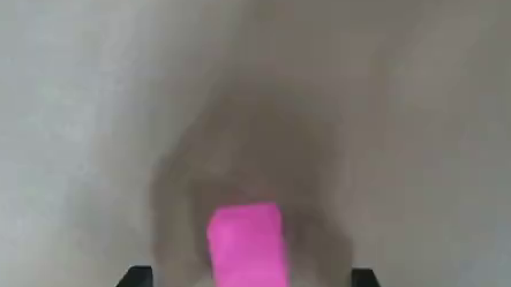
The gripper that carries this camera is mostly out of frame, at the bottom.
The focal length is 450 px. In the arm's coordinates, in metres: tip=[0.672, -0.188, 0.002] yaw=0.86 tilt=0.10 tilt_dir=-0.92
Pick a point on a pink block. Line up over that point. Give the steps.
Pink block: at (248, 257)
Spot straight below the gripper: (254, 282)
Offset right in the image ≈ 0.000 m
Offset up in the image ≈ 0.016 m
Image right, in the arm's axes = (cos(yaw), sin(yaw)) = (cos(0.86), sin(0.86)) = (0.652, 0.758)
Image up, in the arm's axes = (-sin(yaw), cos(yaw)) = (-0.758, 0.652)
Move = offset right × image right + offset up × image up = 0.000 × (0.652, 0.758) + 0.016 × (-0.758, 0.652) = (-0.012, 0.010) m
Target = tip + move = (0.672, -0.188) + (-0.012, 0.010) = (0.660, -0.178) m
Distance to move = √((-0.012)² + 0.010²) = 0.016 m
Lined up already (within 0.02 m)? 0.016 < 0.02, so yes
